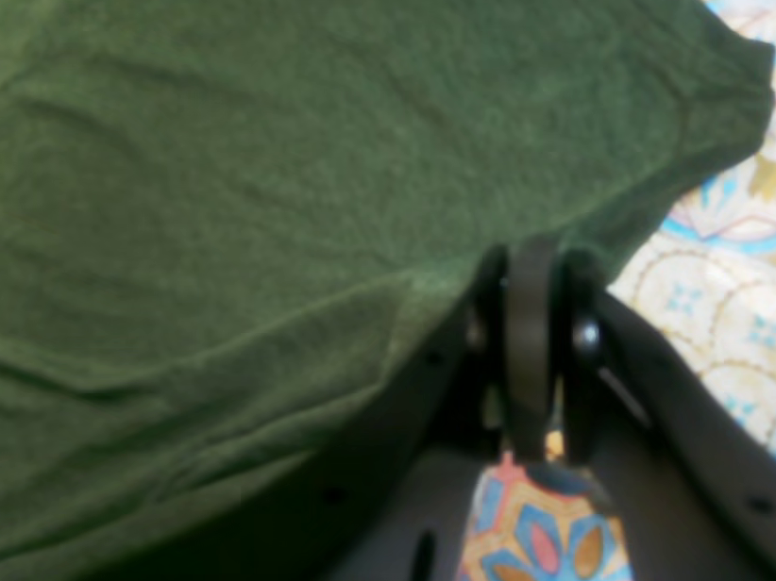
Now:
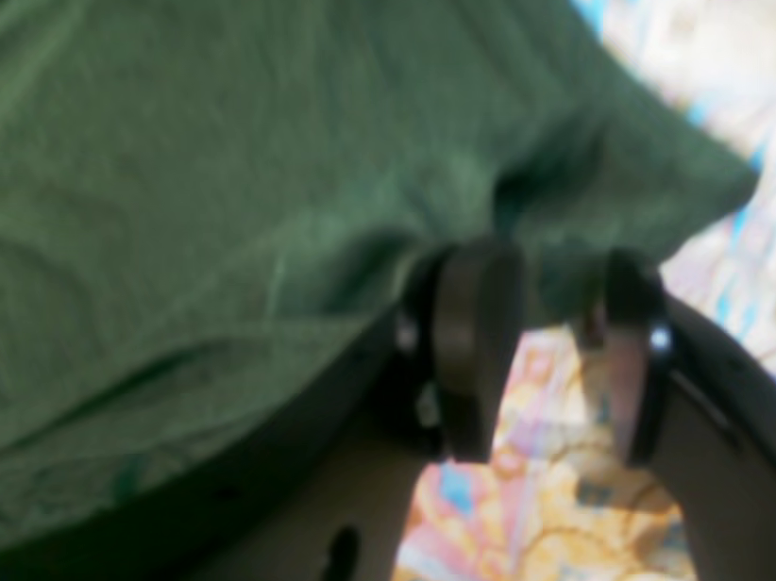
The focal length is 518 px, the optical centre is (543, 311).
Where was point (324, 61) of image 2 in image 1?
out of view
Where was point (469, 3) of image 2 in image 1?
out of view
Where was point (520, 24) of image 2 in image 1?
out of view
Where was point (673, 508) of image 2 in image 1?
hidden
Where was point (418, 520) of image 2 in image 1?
hidden
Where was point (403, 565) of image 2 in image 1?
hidden
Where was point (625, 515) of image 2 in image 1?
hidden
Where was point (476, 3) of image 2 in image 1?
out of view
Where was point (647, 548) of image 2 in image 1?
hidden
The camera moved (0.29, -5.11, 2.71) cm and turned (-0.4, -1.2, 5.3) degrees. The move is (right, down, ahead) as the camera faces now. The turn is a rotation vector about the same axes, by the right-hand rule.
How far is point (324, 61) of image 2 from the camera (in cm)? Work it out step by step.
Match in image 1: out of view, so can't triangulate
Depth ≈ 19.7 cm
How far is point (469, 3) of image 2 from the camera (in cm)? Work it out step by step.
Match in image 1: out of view, so can't triangulate
Depth ≈ 17.8 cm
